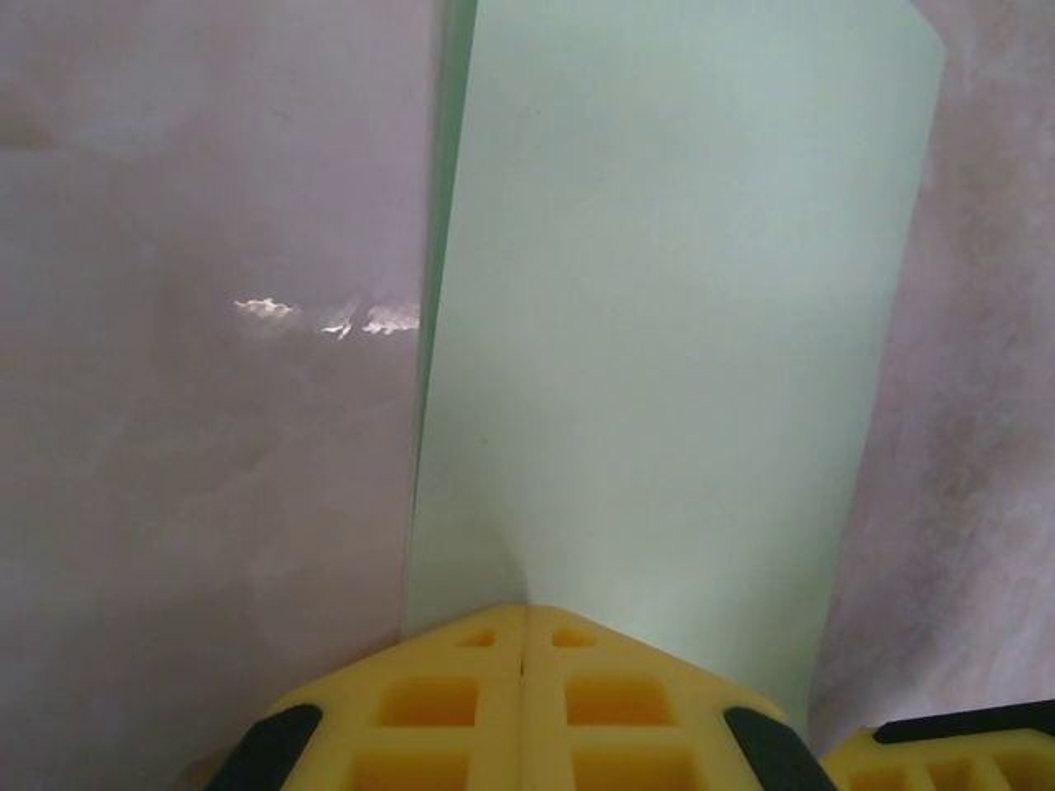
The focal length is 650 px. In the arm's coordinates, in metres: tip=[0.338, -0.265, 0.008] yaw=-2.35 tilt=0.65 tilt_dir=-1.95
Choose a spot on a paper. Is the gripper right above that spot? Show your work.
Paper: pixel (686, 182)
Where the gripper would land: (522, 637)
Gap right in the picture ≈ 0.029 m
Gap up in the picture ≈ 0.065 m
Picture right, in the arm's axes = (cos(yaw), sin(yaw)) = (cos(-2.35), sin(-2.35)) = (-0.703, -0.711)
Picture up, in the arm's axes = (-sin(yaw), cos(yaw)) = (0.711, -0.703)
Move = gap right * picture right + gap up * picture up = 0.029 * (-0.703, -0.711) + 0.065 * (0.711, -0.703) = (0.026, -0.066) m
Goal = tip + move = (0.338, -0.265) + (0.026, -0.066) = (0.364, -0.331) m
Length of the move = sqrt(0.026^2 + (-0.066)^2) = 0.071 m
Lined up (within 0.02 m)? 0.071 >= 0.02, so no
